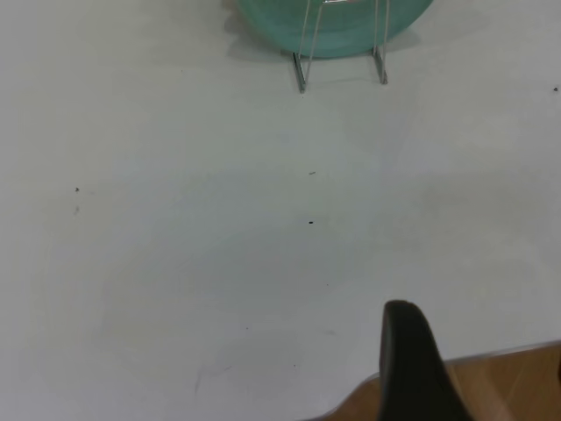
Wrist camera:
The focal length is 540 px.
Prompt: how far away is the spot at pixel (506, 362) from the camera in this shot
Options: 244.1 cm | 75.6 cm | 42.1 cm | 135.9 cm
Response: 42.1 cm

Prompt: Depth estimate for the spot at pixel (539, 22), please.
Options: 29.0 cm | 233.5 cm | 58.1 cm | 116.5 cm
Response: 58.1 cm

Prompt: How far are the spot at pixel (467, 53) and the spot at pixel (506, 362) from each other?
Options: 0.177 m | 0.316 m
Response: 0.316 m

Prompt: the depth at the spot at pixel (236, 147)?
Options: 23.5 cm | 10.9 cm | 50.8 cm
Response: 50.8 cm

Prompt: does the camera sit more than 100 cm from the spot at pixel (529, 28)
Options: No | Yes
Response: No

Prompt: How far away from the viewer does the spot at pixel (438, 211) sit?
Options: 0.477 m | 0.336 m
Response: 0.477 m

